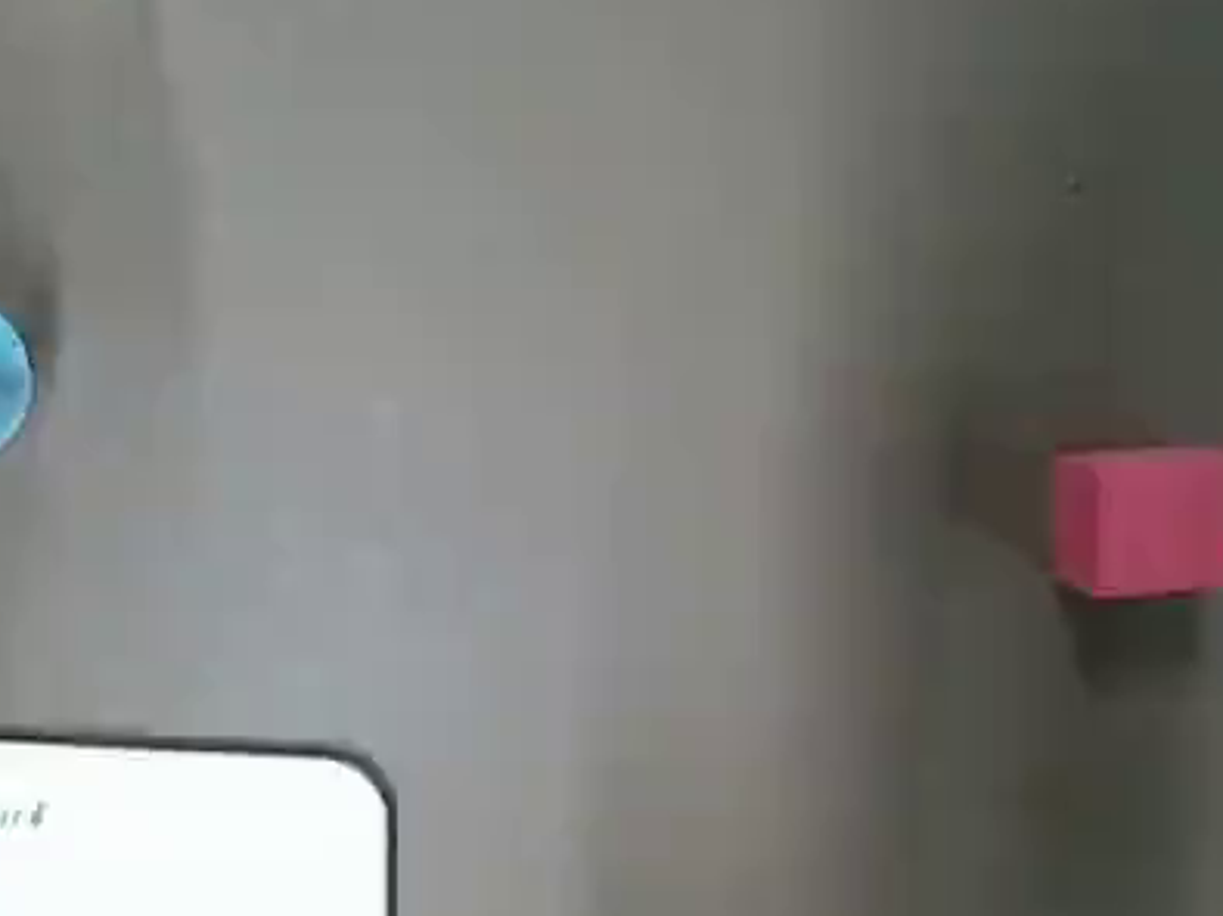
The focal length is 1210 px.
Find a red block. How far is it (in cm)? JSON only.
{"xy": [1146, 520], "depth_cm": 53.8}
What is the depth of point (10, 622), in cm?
62.9
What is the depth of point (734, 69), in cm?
55.7
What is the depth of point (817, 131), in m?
0.562
